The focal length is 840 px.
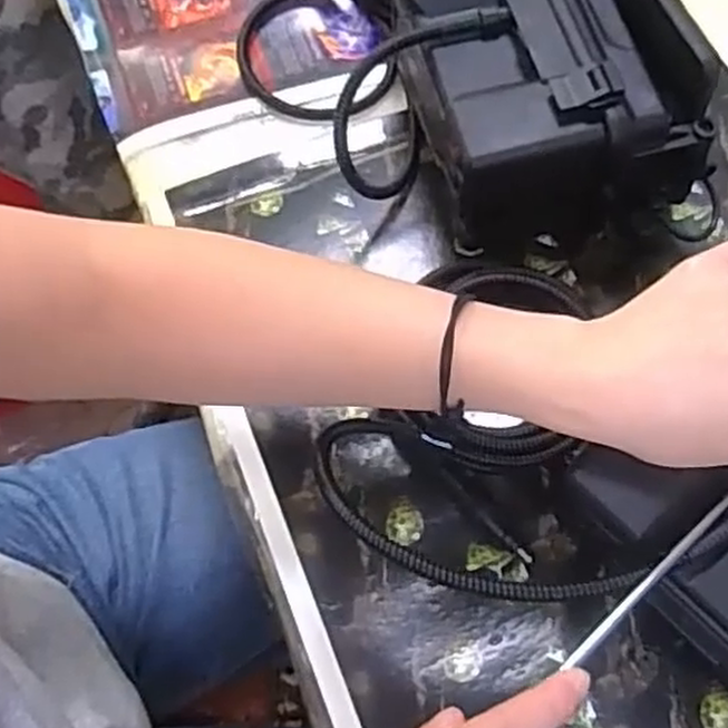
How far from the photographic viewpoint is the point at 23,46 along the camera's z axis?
0.726 metres

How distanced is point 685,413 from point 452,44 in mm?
247

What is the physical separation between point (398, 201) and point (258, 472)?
0.600 ft

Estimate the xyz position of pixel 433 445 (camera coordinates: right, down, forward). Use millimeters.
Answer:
(38, 42, 427)

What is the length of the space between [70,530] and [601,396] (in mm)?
387

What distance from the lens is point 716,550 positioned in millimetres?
331

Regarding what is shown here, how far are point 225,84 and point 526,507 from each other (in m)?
0.335

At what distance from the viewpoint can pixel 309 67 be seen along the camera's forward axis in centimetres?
56.3

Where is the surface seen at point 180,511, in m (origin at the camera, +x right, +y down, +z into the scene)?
(-0.121, 0.101, 0.597)

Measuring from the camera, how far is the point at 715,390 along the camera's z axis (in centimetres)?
30.6

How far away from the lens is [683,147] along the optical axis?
42.6 cm

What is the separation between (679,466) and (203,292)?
20.5 cm

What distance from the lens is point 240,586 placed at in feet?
1.951

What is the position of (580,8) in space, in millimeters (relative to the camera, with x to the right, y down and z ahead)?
(117, -189, 439)

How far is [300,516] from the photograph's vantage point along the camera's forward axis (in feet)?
1.442

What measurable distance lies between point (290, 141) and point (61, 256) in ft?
0.772

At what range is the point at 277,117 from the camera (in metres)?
0.546

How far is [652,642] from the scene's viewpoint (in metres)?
0.398
